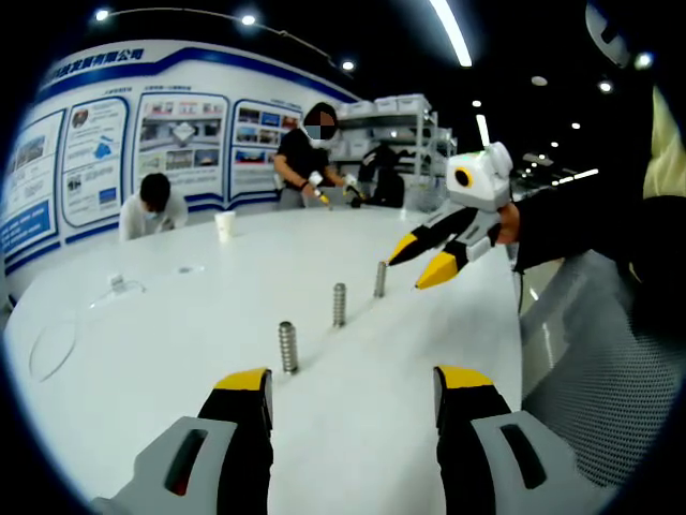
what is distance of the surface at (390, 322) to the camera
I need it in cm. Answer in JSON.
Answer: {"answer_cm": 30.5}
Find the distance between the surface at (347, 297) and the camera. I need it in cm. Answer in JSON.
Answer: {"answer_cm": 36.5}
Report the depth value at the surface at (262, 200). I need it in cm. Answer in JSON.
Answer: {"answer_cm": 241.8}
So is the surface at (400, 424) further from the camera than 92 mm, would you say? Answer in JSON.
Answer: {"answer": true}
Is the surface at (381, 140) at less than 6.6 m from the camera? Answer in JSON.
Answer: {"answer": true}
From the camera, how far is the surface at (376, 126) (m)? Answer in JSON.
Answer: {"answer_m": 2.726}
